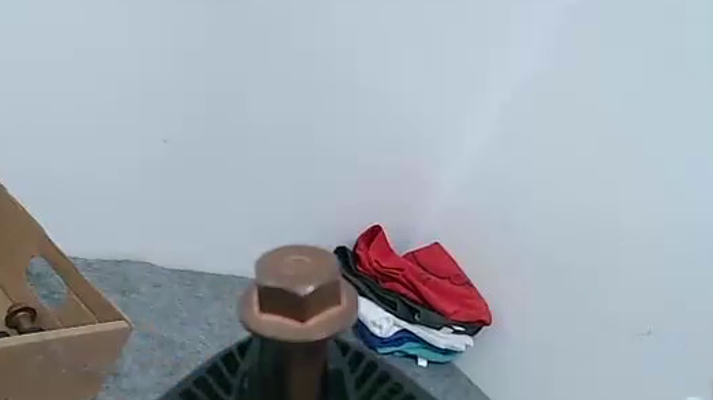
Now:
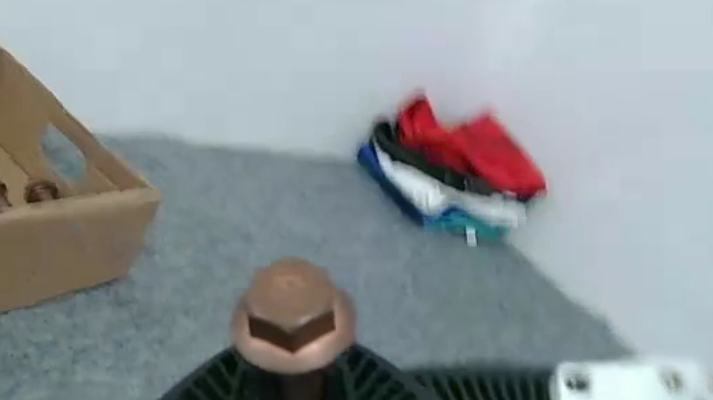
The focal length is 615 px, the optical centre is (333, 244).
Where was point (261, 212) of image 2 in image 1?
[224, 335]
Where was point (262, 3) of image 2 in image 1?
[237, 149]
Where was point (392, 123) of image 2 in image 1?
[350, 252]
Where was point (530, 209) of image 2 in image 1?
[477, 340]
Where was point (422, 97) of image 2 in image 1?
[378, 228]
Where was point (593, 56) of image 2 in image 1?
[528, 204]
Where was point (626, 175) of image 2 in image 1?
[560, 311]
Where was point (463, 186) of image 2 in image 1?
[414, 315]
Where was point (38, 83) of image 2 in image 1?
[29, 217]
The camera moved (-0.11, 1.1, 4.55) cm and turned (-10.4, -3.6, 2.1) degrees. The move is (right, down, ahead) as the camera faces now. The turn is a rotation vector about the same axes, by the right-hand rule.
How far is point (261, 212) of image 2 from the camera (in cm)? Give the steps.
Same point in image 1: (224, 335)
Lens distortion: small
Without the rotation = (224, 335) rotated by (10.4, 3.6, -2.1) degrees = (266, 226)
Disparity in y = 226 - 212 = 14 px
Pixels from centre = 226 - 244 = -18 px
Depth = (focal length * move down - pixels from centre * move ahead) / disparity = (615 * 1.1 - (-18) * 4.55) / 14 = (676.5 - (-81.9)) / 14 = 758.4 / 14 = 54.2 cm
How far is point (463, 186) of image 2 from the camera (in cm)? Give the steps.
Same point in image 1: (414, 315)
Lens distortion: small
Without the rotation = (414, 315) rotated by (10.4, 3.6, -2.1) degrees = (454, 199)
Disparity in y = 199 - 186 = 13 px
Pixels from centre = 199 - 244 = -45 px
Depth = (focal length * move down - pixels from centre * move ahead) / disparity = (615 * 1.1 - (-45) * 4.55) / 13 = (676.5 - (-204.75)) / 13 = 881.25 / 13 = 67.8 cm
